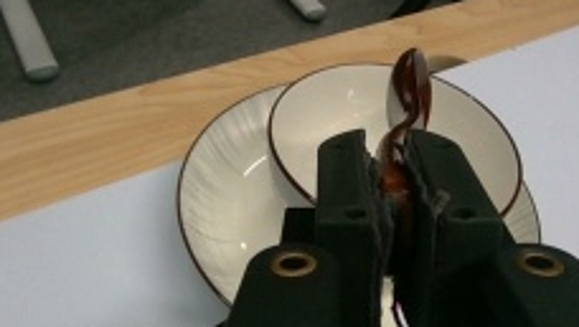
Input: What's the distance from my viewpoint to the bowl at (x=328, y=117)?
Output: In camera coordinates, the bowl at (x=328, y=117) has a depth of 277 millimetres.
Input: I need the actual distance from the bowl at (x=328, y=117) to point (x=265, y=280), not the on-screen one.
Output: As the crow flies, the bowl at (x=328, y=117) to point (x=265, y=280) is 211 millimetres.
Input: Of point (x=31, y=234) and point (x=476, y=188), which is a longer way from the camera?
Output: Of the two, point (x=31, y=234) and point (x=476, y=188), the farther is point (x=31, y=234).
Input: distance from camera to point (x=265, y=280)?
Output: The depth of point (x=265, y=280) is 70 millimetres.
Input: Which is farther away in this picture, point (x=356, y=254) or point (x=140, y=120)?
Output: Seen from the camera, of point (x=356, y=254) and point (x=140, y=120) the further one is point (x=140, y=120).
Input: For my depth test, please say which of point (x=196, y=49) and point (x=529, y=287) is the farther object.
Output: Between point (x=196, y=49) and point (x=529, y=287), the one lying at greater depth is point (x=196, y=49).
